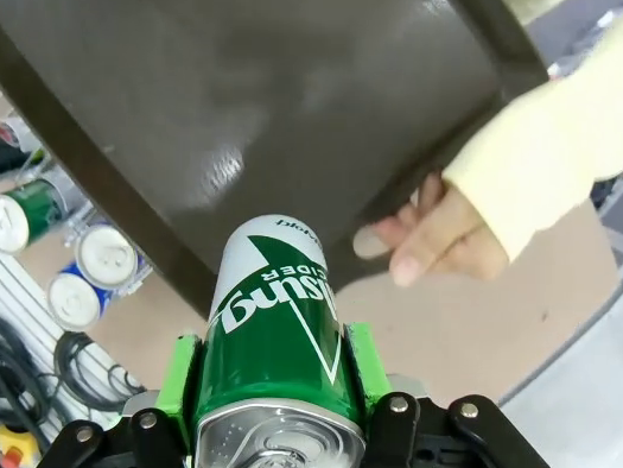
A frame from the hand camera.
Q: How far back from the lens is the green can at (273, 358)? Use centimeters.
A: 10.9 cm
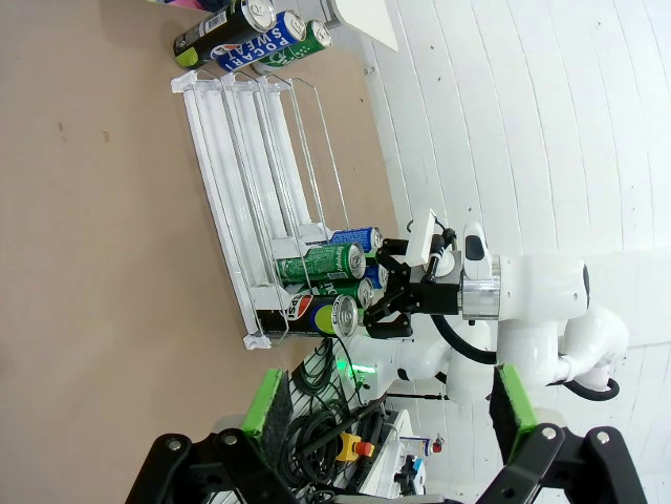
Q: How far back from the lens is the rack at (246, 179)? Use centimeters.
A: 52.7 cm
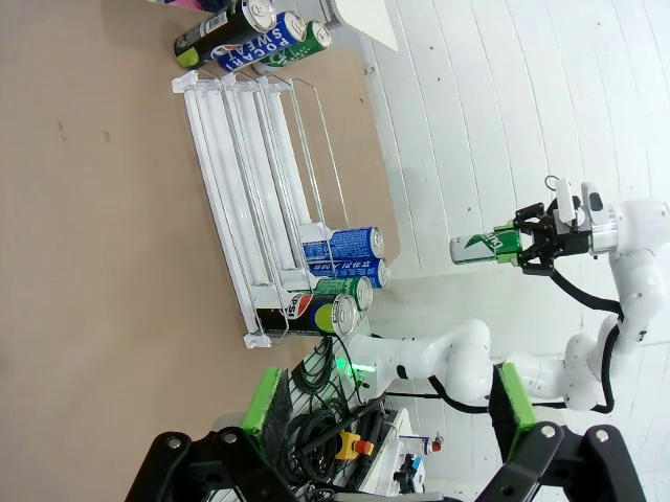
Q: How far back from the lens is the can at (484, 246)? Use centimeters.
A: 63.2 cm
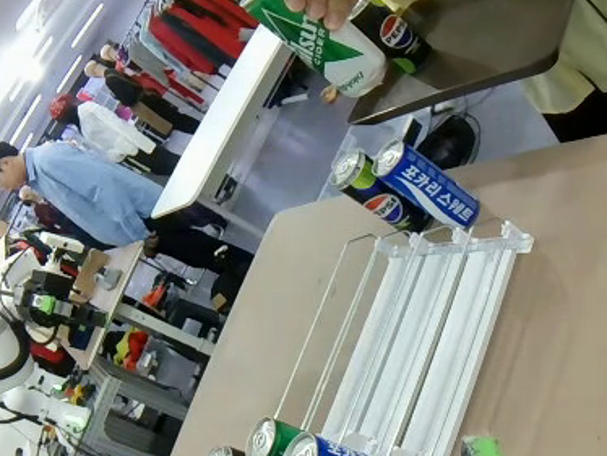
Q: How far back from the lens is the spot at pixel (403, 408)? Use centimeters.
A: 61.3 cm
